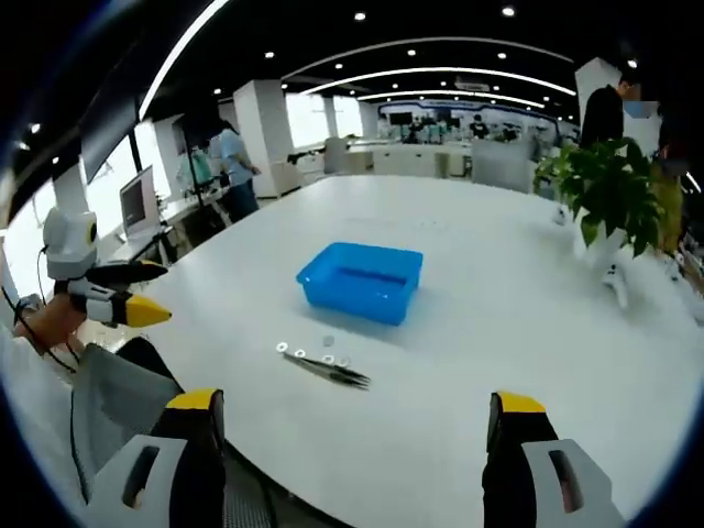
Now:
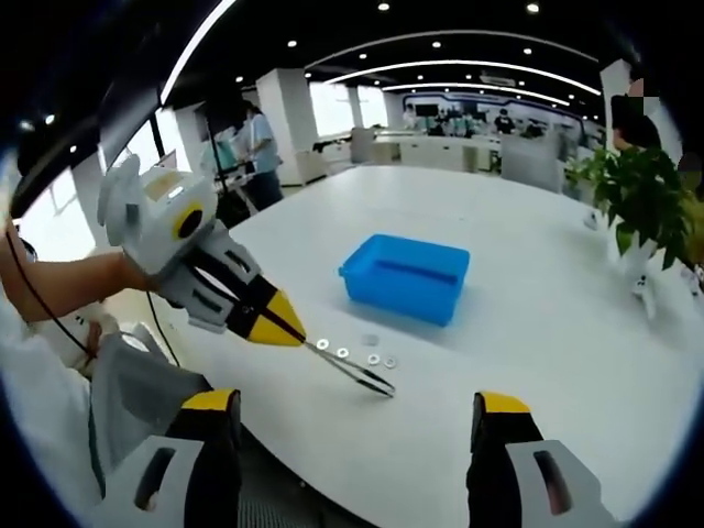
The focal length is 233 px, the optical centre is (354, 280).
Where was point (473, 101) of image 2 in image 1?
[447, 108]
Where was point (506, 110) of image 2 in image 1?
[480, 115]
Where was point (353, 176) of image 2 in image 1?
[325, 187]
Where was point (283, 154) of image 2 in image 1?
[259, 166]
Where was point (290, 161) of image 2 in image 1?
[266, 173]
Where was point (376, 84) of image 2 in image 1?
[352, 93]
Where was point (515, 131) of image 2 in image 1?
[489, 136]
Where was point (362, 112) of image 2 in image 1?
[337, 122]
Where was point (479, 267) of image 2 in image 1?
[439, 269]
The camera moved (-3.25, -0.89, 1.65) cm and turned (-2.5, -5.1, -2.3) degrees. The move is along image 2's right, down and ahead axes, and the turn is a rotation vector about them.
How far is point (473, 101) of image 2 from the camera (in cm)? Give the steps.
In image 1: (447, 108)
Lens distortion: too large to triangulate
Estimated depth ≈ 313.0 cm
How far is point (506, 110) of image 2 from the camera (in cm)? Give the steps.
In image 1: (480, 115)
Lens distortion: too large to triangulate
Estimated depth ≈ 282.1 cm
